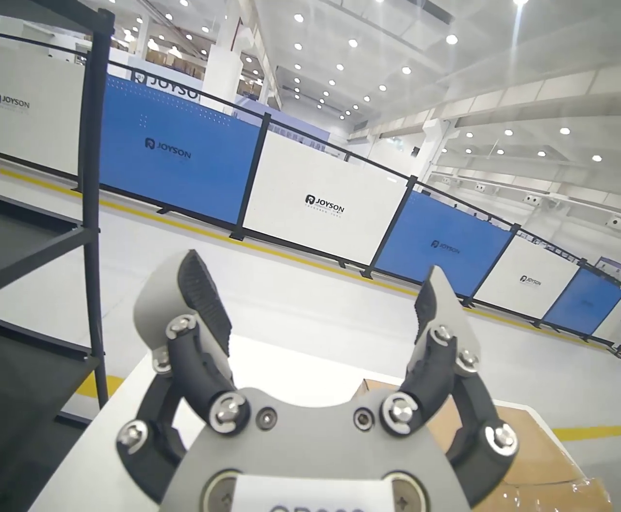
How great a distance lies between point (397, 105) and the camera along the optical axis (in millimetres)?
6998

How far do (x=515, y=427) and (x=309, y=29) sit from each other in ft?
27.36

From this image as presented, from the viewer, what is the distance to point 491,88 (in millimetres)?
5606

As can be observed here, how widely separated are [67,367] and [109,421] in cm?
35.6

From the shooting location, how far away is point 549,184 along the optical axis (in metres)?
5.41

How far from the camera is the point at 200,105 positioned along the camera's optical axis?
1.84 meters

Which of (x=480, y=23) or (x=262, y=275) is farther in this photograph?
(x=480, y=23)

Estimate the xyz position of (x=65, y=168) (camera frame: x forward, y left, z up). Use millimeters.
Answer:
(1878, 2226, 766)

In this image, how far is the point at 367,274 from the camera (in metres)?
2.73

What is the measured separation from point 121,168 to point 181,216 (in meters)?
0.63

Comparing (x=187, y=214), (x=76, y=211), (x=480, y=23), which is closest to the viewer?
(x=76, y=211)

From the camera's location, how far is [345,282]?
2.37 m

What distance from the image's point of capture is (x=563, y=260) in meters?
2.86

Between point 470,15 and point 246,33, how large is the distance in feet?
16.48

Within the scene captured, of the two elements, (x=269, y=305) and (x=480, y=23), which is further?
(x=480, y=23)

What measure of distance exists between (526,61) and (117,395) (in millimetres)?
7839

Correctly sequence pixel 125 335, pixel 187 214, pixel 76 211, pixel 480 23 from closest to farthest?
pixel 125 335, pixel 76 211, pixel 187 214, pixel 480 23

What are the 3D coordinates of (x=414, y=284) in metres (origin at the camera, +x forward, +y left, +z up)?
(2.922, -1.228, -0.369)

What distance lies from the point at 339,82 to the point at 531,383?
8187 millimetres

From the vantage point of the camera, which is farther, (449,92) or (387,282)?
(449,92)

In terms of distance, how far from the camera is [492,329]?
2599 mm

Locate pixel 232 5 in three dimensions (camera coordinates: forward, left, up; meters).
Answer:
(4.856, 1.951, 5.750)

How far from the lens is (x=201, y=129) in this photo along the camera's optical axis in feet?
6.28
